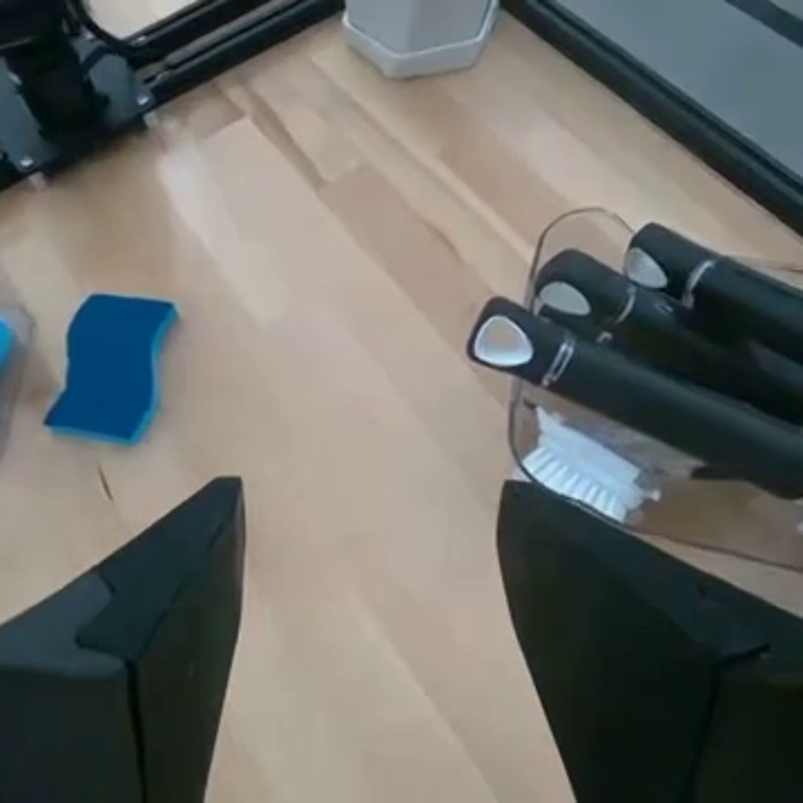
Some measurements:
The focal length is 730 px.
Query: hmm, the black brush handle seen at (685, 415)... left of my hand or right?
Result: right
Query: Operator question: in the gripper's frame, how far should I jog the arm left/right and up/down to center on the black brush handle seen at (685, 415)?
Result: 16.0 cm right / 6.7 cm down
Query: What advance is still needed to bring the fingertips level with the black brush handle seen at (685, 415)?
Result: approx. 21.1 cm
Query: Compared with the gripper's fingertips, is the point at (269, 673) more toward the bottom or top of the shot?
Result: bottom
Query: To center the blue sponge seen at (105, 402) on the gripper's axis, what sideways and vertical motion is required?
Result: 14.7 cm left / 11.4 cm down
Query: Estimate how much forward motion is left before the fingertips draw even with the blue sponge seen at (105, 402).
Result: approx. 35.3 cm
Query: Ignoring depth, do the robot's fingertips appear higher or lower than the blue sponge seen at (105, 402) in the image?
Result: lower
